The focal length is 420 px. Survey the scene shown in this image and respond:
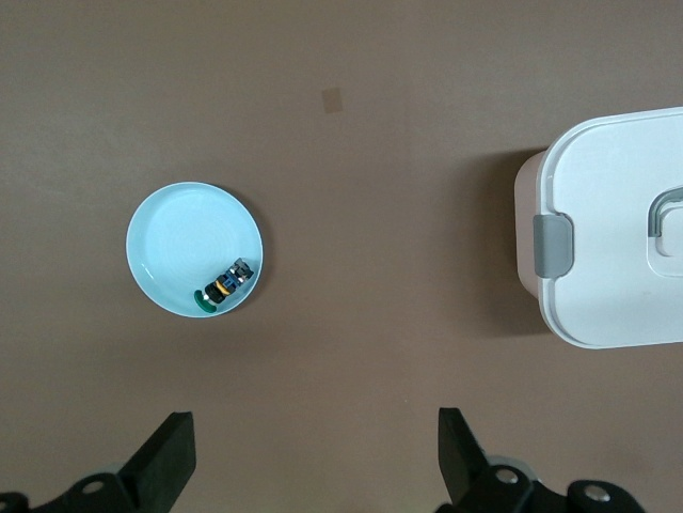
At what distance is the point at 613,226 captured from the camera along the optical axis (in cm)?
40.7

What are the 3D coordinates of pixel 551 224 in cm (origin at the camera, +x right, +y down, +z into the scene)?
(20.4, -3.6, 40.6)

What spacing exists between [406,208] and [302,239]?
0.147 m

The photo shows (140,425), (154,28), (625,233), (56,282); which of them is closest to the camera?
(625,233)

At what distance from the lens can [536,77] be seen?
0.527 m

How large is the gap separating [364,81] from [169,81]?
253mm

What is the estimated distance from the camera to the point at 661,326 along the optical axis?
0.425m

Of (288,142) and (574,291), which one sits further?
(288,142)

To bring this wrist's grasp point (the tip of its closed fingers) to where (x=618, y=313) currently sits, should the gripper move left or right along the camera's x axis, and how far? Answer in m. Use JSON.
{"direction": "right", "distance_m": 0.292}

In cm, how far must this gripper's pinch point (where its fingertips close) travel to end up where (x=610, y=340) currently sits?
39.1

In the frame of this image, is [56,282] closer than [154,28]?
No

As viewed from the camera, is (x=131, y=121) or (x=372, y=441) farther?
(x=372, y=441)

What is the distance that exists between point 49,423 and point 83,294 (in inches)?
8.45

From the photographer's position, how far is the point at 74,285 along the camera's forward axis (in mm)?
581

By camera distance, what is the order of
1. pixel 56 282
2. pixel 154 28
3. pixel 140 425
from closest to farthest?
1. pixel 154 28
2. pixel 56 282
3. pixel 140 425

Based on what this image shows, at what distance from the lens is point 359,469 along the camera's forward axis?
0.628 m

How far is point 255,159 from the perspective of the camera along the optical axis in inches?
21.59

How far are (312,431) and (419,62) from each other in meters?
0.536

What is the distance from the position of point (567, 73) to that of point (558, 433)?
1.666 ft

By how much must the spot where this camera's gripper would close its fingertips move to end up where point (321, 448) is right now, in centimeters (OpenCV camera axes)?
(-2.4, 22.0, 45.8)

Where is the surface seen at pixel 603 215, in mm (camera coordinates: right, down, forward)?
(255, -45, 405)

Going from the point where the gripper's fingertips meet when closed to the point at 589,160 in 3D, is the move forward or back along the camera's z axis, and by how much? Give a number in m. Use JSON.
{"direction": "forward", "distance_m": 0.232}

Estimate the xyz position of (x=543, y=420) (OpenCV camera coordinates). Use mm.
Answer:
(296, 237, 611)

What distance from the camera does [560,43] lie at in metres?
0.519

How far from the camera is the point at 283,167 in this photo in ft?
1.804

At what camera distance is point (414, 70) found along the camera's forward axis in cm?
52.6

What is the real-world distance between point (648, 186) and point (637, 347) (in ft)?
0.984
